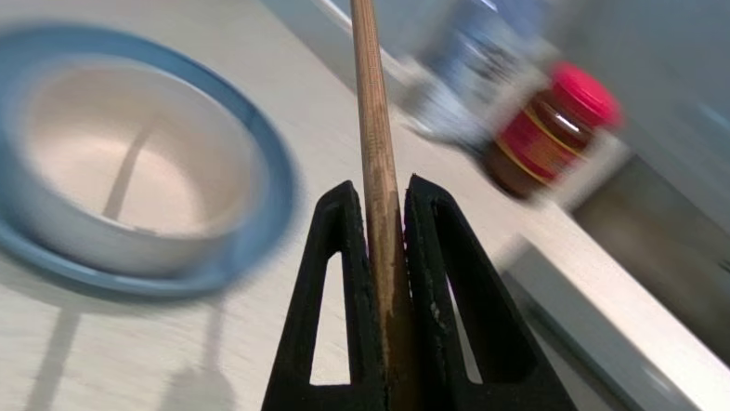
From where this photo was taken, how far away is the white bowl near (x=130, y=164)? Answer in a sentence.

The white bowl near (x=130, y=164) sits 34.7 cm from the camera.

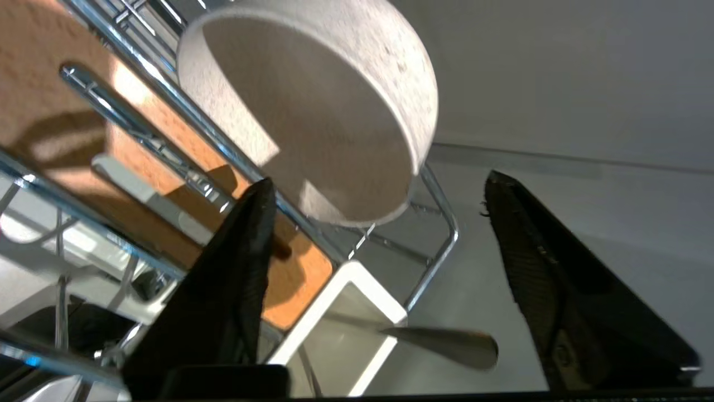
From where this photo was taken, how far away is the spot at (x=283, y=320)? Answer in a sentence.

The spot at (x=283, y=320) sits 17.1 cm from the camera.

